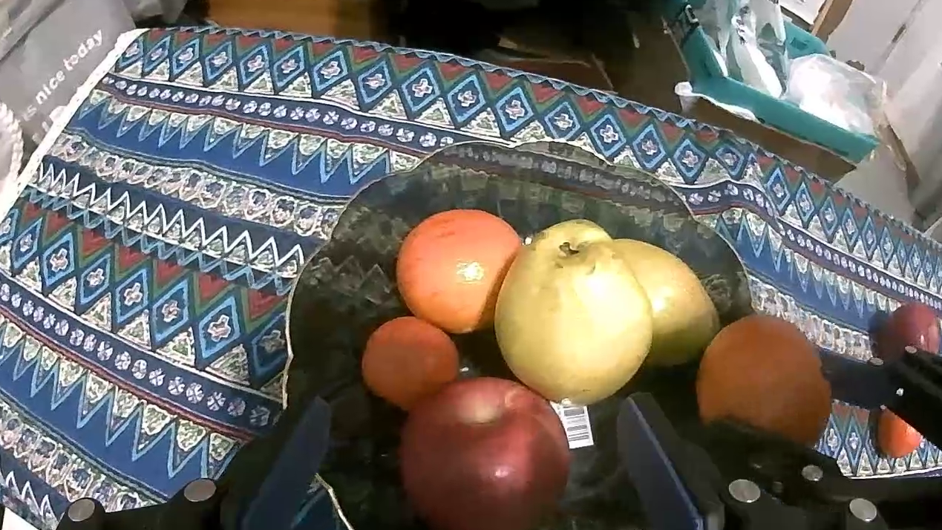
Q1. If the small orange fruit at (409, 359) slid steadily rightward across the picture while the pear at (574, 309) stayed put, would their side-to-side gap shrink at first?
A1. yes

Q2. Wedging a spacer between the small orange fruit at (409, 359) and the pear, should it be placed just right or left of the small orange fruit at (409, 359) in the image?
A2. right

